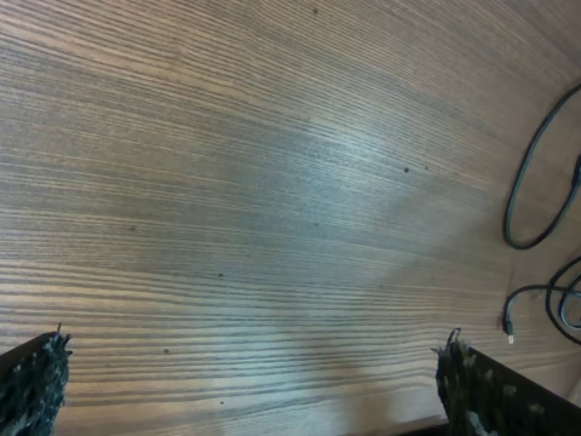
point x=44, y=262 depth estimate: 229mm
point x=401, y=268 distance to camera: 410mm
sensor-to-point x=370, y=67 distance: 301mm
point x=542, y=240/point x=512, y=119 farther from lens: point x=542, y=240
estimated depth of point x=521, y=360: 661mm
